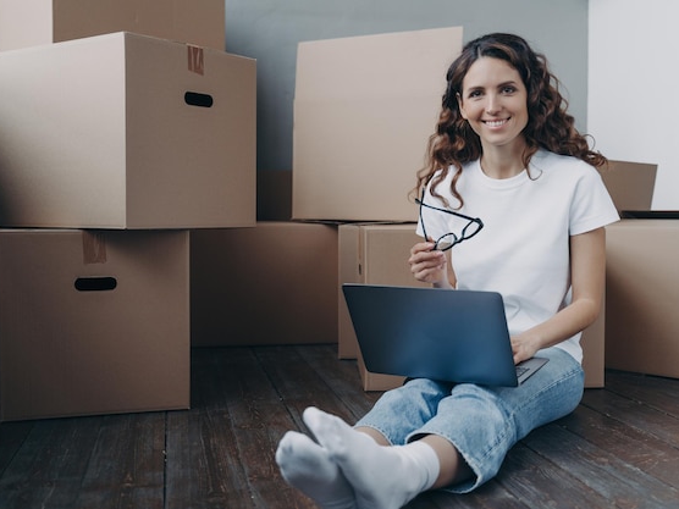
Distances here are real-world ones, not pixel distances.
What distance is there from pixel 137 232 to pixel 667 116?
1765mm

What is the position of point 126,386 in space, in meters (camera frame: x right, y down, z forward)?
(-0.41, 0.25, 1.47)

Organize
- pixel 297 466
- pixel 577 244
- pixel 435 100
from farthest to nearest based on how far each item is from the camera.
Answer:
pixel 435 100
pixel 577 244
pixel 297 466

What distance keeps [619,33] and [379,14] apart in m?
0.84

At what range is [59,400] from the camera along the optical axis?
1.43 metres

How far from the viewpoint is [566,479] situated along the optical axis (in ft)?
3.64

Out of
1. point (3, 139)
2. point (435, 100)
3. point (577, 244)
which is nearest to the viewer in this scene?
point (577, 244)

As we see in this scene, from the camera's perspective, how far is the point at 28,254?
140cm

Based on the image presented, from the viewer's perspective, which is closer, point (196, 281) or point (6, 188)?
point (6, 188)

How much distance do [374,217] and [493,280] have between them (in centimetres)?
74

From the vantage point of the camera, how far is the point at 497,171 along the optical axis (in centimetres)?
137

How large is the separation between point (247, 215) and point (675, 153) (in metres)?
1.49

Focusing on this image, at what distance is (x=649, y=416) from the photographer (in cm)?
146

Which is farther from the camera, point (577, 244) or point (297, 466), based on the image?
point (577, 244)

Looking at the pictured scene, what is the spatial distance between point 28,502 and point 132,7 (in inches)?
47.2

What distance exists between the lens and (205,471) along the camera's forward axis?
1.15 meters

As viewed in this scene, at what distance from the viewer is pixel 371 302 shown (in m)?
1.16

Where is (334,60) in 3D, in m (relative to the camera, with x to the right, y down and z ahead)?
(-0.02, -0.54, 2.11)

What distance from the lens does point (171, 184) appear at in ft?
4.79

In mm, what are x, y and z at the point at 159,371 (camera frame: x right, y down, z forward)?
(-353, 230, 1486)

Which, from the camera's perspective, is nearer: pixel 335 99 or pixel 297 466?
pixel 297 466

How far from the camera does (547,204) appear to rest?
131 centimetres

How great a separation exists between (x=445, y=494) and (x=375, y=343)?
0.90 ft
